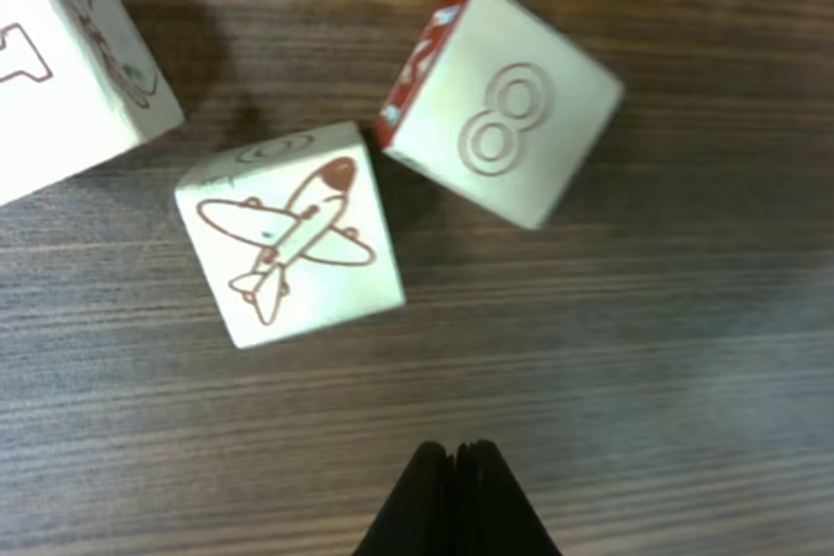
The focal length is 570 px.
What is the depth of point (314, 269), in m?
0.096
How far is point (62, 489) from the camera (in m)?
0.133
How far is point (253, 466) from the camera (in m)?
0.142
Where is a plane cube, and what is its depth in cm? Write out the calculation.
Location: (277, 198)
Edge pixels: (199, 260), (382, 211)
Apparent size = sqrt((382 - 199)^2 + (260 - 211)^2) = 189 px
True size ≈ 3.0 cm
Distance = focal length * true size / apparent size = 570 * 3.0 / 189 = 9.0 cm
